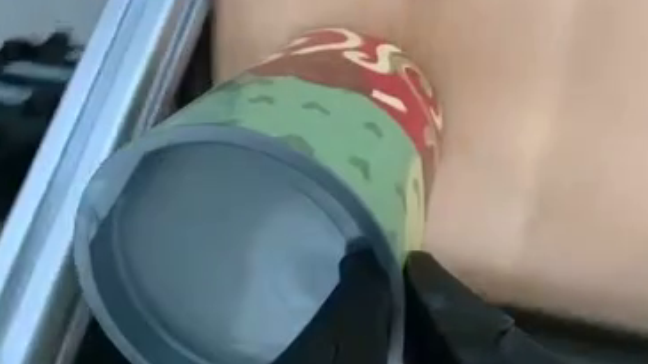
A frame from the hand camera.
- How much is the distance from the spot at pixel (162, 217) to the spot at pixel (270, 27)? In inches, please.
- 2.8 inches.
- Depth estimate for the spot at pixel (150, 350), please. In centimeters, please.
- 12.2 centimeters.
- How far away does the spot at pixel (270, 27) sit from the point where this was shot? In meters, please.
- 0.164 meters.
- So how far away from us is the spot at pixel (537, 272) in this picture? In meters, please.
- 0.172 meters.
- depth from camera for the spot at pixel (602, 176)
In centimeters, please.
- 15.5 centimeters.
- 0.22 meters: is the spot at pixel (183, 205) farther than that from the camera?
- No.
